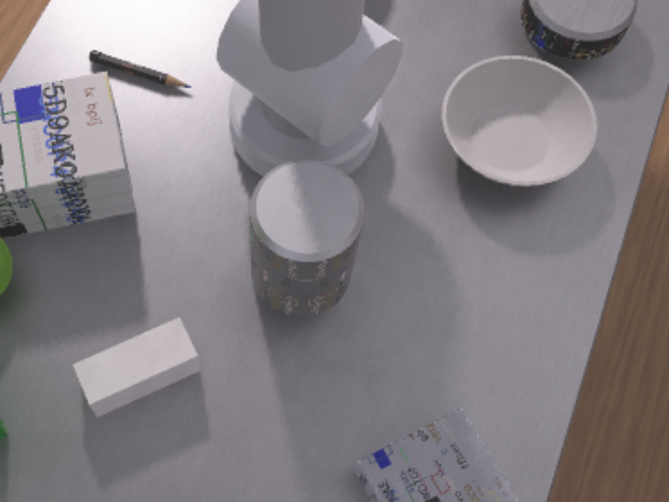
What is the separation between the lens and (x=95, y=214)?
72.2 centimetres

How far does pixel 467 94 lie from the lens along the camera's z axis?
0.779 m

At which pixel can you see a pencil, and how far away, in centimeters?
(135, 69), 77.8 centimeters

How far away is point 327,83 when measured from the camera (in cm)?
64.3

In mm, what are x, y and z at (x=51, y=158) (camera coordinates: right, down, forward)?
(-202, -66, 672)

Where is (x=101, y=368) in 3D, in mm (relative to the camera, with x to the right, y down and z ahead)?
(-159, 81, 649)

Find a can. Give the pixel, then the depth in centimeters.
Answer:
[578, 8], 79.8 centimeters

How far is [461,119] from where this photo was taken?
0.778 metres

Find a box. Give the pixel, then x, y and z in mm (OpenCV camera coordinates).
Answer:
[34,156], at (-214, -68, 671)

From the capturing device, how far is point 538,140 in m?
0.782

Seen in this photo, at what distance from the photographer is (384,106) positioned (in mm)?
790

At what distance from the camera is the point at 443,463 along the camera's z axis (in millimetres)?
648

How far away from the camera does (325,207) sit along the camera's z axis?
0.627 m

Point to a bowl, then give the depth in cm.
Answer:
(519, 121), 78.8 cm
